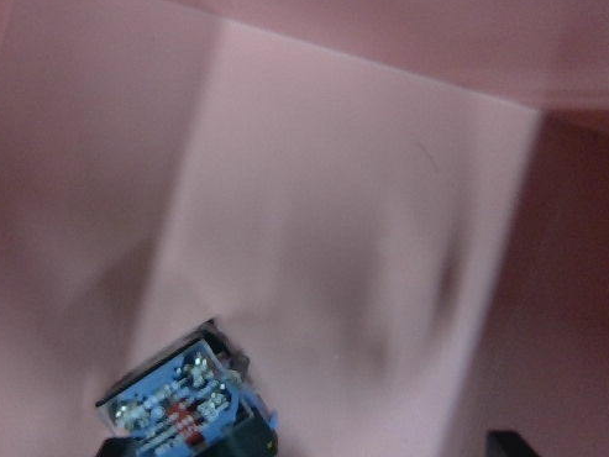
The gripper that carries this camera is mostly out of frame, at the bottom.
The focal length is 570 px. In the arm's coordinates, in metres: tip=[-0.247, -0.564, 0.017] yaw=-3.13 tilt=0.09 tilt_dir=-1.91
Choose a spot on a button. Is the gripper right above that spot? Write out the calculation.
Button: pixel (197, 437)
Spot straight below the gripper: (302, 430)
Offset right in the image ≈ -0.029 m
Offset up in the image ≈ 0.009 m
Image right, in the arm's axes = (cos(yaw), sin(yaw)) = (cos(-3.13), sin(-3.13)) = (-1.000, -0.012)
Image up, in the arm's axes = (-sin(yaw), cos(yaw)) = (0.012, -1.000)
Move = offset right · image right + offset up · image up = -0.029 · (-1.000, -0.012) + 0.009 · (0.012, -1.000) = (0.029, -0.009) m
New position = tip + move = (-0.247, -0.564) + (0.029, -0.009) = (-0.218, -0.573) m
Length of the move = √(0.029² + (-0.009)²) = 0.030 m
Lined up (within 0.02 m)? 0.030 ≥ 0.02, so no
